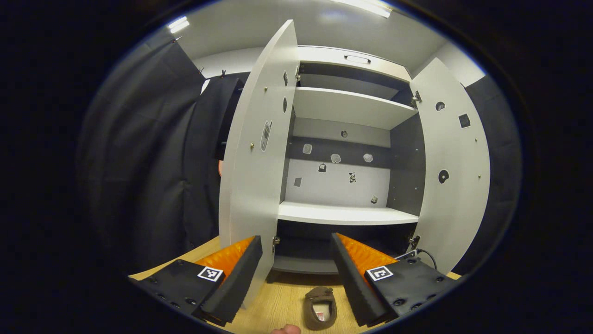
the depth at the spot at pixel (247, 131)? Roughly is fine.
16 cm.
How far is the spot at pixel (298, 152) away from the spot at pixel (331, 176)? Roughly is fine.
20 cm.
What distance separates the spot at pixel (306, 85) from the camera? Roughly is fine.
64 cm.
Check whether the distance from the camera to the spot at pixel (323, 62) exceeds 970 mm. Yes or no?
No.
